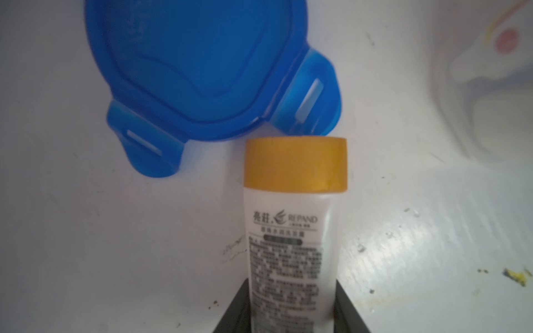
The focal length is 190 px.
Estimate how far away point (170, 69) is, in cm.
7.8
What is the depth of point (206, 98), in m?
0.08
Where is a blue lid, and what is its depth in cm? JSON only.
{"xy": [208, 67], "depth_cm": 7.7}
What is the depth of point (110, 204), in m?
0.09
